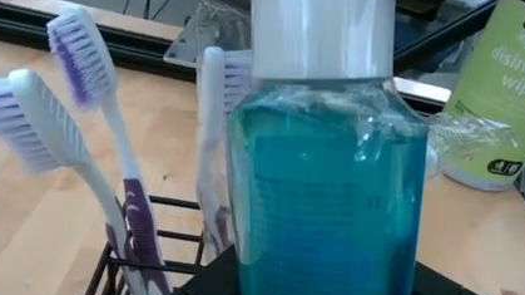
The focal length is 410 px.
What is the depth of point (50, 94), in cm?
10.0
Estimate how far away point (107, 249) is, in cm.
16.0
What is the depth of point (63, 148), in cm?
10.7
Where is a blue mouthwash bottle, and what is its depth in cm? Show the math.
Location: (320, 176)
Endpoints: (228, 175), (422, 175)
Size in the image = 422 - 228 = 194 px
Physical size ~ 3.3 cm
Depth = focal length * physical size / size in the image = 410 * 3.3 / 194 = 7.0 cm
